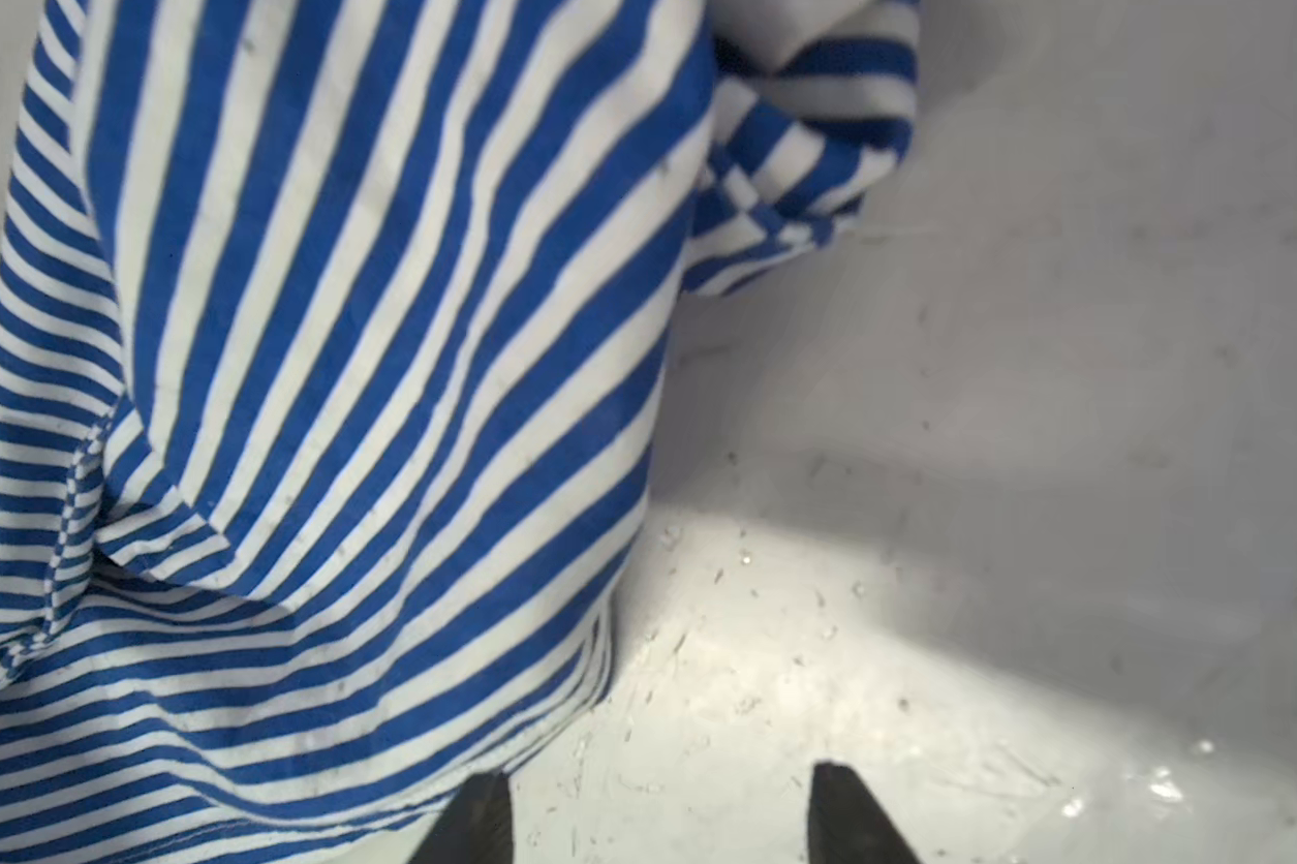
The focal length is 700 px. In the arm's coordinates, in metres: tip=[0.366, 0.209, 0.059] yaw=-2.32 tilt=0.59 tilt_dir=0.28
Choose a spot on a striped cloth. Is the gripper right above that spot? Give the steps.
Striped cloth: at (399, 140)
Spot straight below the gripper: (751, 667)
Error right in the image ≈ -0.033 m
Error up in the image ≈ 0.083 m
Image right, in the arm's axes = (cos(yaw), sin(yaw)) = (cos(-2.32), sin(-2.32)) = (-0.681, -0.732)
Image up, in the arm's axes = (-sin(yaw), cos(yaw)) = (0.732, -0.681)
Move = error right × image right + error up × image up = -0.033 × (-0.681, -0.732) + 0.083 × (0.732, -0.681) = (0.083, -0.032) m
New position = tip + move = (0.366, 0.209) + (0.083, -0.032) = (0.449, 0.177) m
Length of the move = √(0.083² + (-0.032)²) = 0.089 m
Lined up (within 0.02 m)? 0.089 ≥ 0.02, so no
